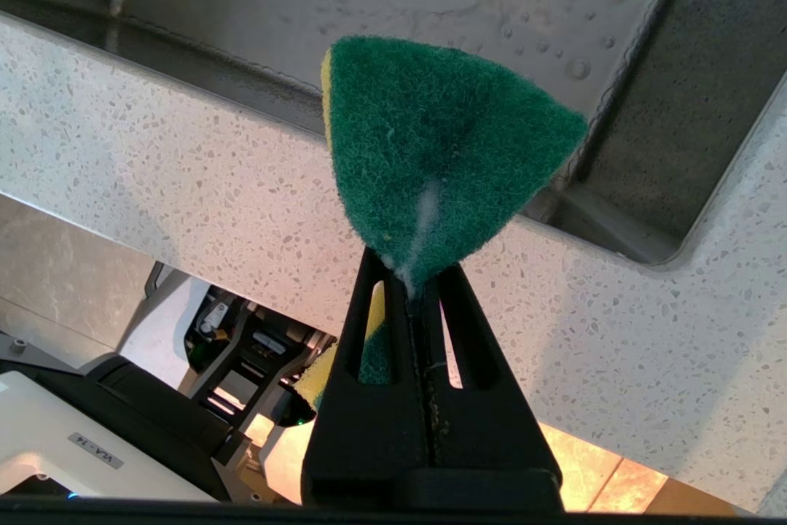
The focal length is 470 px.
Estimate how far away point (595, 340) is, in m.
0.250
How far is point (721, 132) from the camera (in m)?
0.242
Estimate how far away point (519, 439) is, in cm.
7.3
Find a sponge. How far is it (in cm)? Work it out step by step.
Position in the image: (434, 146)
Opposite edges: (349, 36), (509, 220)
Size in the image = √((509 - 349)² + (220 - 36)²) = 244 px
Actual size ≈ 5.0 cm
Distance from the camera = focal length · actual size / size in the image = 470 · 5.0 / 244 = 9.6 cm
